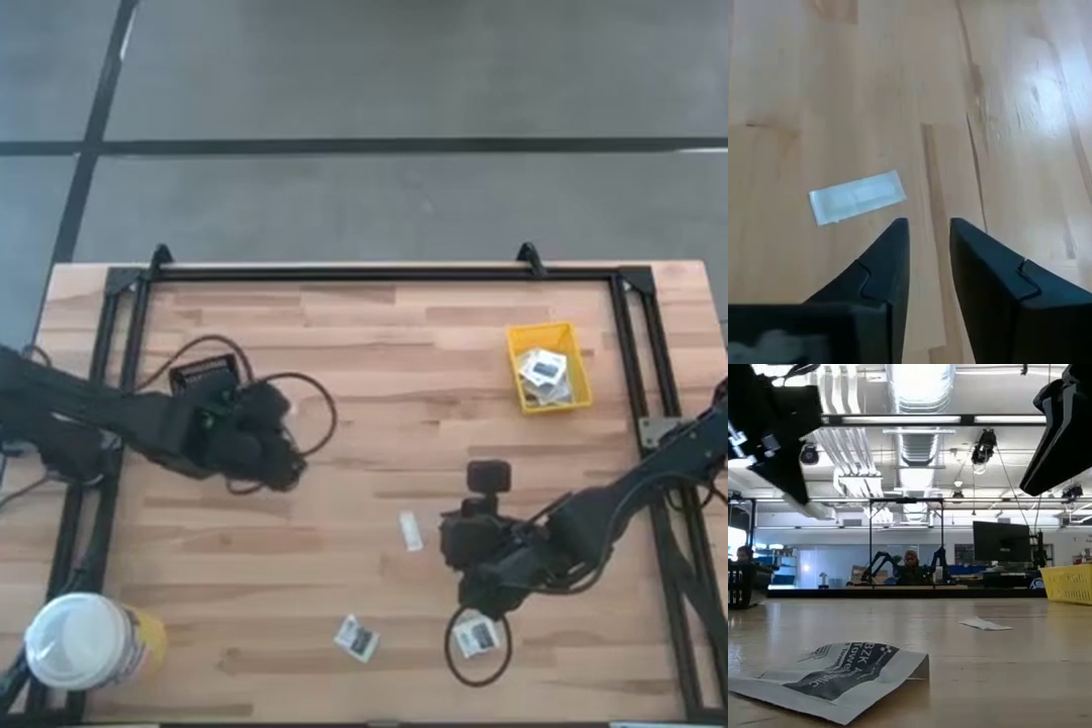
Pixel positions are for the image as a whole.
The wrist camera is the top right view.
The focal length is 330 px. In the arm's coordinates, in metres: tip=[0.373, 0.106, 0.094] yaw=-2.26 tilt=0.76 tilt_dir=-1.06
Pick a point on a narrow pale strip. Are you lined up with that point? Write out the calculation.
Narrow pale strip: at (856, 196)
Spot straight below the gripper: (865, 265)
Gap right in the image ≈ -0.009 m
Gap up in the image ≈ 0.043 m
Image right, in the arm's axes = (cos(yaw), sin(yaw)) = (cos(-2.26), sin(-2.26)) = (-0.636, -0.772)
Image up, in the arm's axes = (-sin(yaw), cos(yaw)) = (0.772, -0.636)
Move = gap right × image right + gap up × image up = -0.009 × (-0.636, -0.772) + 0.043 × (0.772, -0.636) = (0.039, -0.020) m
New position = tip + move = (0.373, 0.106) + (0.039, -0.020) = (0.412, 0.086) m
Length of the move = √(0.039² + (-0.020)²) = 0.044 m
Lined up (within 0.02 m)? 0.044 ≥ 0.02, so no
